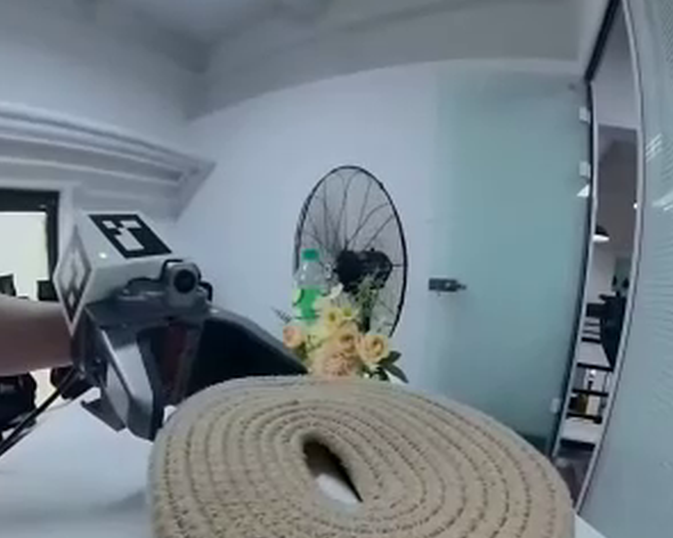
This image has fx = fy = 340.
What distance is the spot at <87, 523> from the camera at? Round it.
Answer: 0.2 metres.
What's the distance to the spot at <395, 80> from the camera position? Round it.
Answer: 2.3 metres.
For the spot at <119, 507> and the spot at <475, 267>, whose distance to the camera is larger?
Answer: The spot at <475, 267>.
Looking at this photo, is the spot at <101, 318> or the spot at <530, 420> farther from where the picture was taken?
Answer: The spot at <530, 420>.
